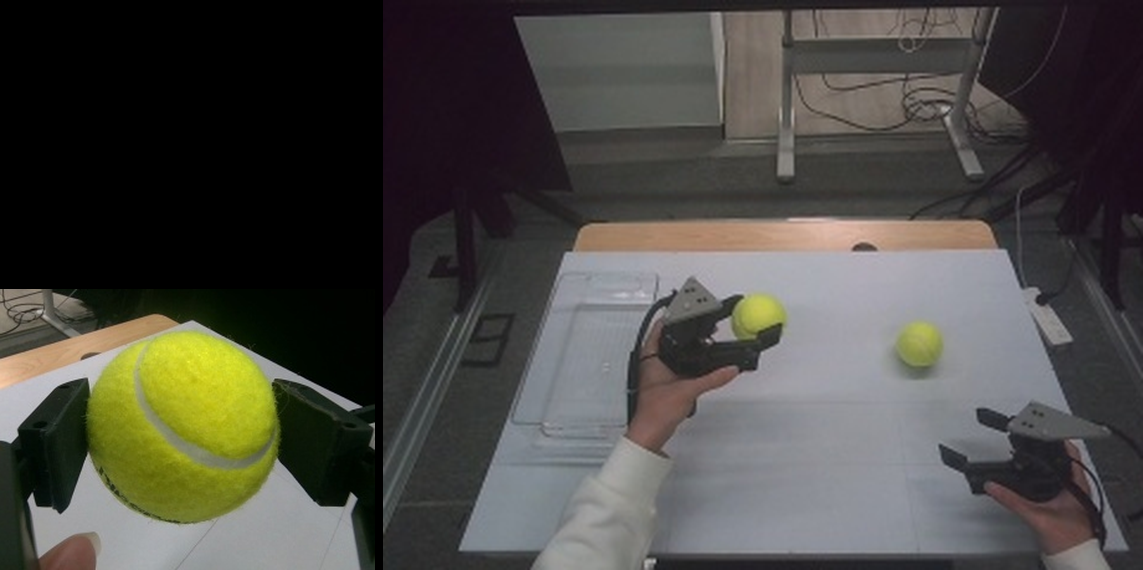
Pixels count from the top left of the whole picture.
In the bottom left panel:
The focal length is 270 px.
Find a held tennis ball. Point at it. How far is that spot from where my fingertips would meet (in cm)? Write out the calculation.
Where the fingertips would meet: at (174, 409), depth ≈ 10.8 cm
Held tennis ball: at (181, 423), depth ≈ 6.3 cm
Forward = object depth − fingertip depth = 6.3 − 10.8 = -4.5 cm
Right of the fingertips ≈ 0.0 cm
Down from the fingertips ≈ 0.5 cm
Straight-line distance = √(forward² + right² + down²) = √((-4.5)² + 0.0² + 0.5²) = 4.5 cm
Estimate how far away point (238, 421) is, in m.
0.066
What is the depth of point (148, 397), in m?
0.065
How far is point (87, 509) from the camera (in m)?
0.245
